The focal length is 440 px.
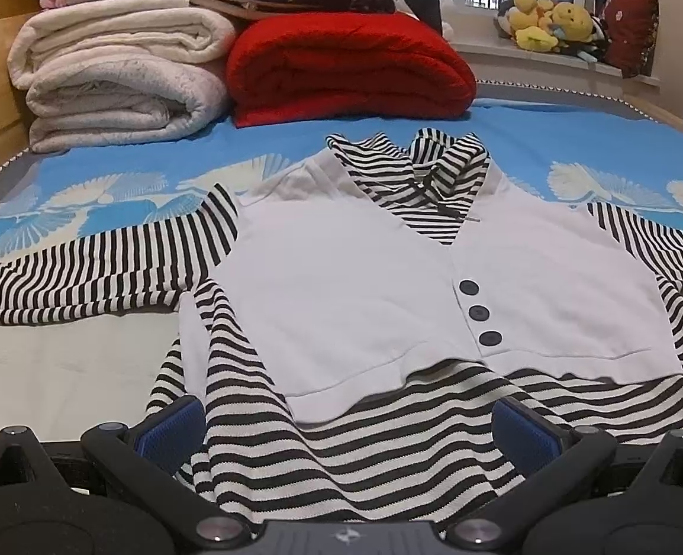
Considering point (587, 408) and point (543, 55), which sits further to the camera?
point (543, 55)

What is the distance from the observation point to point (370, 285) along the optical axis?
0.436 meters

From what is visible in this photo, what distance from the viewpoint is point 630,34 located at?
1190mm

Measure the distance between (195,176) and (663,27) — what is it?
168.9 centimetres

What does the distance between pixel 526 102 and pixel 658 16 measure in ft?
2.598

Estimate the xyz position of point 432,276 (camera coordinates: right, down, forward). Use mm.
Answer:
(94, -1, 447)

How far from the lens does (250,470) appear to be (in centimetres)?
24.7

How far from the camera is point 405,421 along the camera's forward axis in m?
0.296

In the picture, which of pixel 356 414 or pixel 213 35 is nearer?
pixel 356 414

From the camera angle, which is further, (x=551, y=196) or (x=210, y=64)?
(x=210, y=64)

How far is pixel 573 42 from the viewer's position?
1316mm

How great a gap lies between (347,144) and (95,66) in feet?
2.189

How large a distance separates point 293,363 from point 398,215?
0.926 feet

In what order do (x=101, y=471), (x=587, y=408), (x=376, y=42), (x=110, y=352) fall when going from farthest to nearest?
(x=376, y=42) → (x=110, y=352) → (x=587, y=408) → (x=101, y=471)

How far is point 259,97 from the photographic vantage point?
92.2 centimetres

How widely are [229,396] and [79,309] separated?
23.8 centimetres

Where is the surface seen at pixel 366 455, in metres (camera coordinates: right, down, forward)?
(0.017, 0.120, 0.279)

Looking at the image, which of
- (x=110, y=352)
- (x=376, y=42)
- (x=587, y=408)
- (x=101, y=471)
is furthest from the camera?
(x=376, y=42)

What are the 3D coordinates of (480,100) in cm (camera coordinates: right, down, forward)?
(37.6, -48.6, 108.5)

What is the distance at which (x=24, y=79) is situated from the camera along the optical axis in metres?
0.832

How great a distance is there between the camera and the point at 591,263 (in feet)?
1.524

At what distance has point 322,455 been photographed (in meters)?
0.280

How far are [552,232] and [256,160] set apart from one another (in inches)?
19.36
